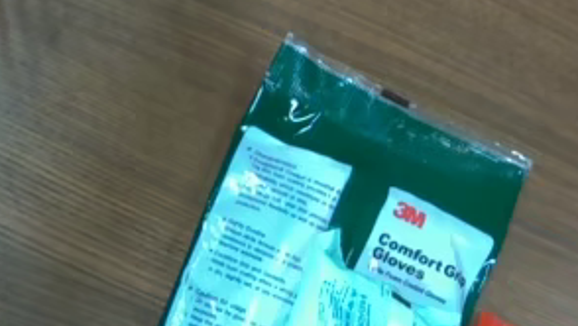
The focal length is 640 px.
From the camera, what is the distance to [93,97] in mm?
290

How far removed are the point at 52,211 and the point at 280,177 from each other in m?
0.102

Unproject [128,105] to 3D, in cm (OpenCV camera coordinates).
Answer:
(-7.4, -2.6, 29.3)

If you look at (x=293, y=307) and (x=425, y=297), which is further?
(x=425, y=297)

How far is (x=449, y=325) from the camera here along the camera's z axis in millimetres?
295

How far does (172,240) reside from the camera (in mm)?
286

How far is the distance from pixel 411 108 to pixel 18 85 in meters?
0.182

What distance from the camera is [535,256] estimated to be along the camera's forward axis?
328 millimetres

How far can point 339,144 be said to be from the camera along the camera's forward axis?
29.6cm

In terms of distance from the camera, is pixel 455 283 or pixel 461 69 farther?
pixel 461 69

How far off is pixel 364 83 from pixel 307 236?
79 mm

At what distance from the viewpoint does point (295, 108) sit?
0.295m

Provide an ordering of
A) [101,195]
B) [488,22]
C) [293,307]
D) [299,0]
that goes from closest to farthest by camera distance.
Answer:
[293,307], [101,195], [299,0], [488,22]

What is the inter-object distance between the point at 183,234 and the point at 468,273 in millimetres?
135

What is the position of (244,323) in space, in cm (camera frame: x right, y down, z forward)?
(-1.9, 6.9, 27.0)

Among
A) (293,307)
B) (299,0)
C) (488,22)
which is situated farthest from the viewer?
(488,22)

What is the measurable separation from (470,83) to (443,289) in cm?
11.0

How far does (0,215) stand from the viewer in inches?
10.67

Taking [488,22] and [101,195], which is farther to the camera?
[488,22]

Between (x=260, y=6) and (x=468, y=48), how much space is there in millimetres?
112

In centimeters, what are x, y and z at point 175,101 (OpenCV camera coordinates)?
(-5.3, -2.9, 29.9)

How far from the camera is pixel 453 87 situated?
334 mm

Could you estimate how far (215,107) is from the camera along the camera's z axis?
0.992 feet
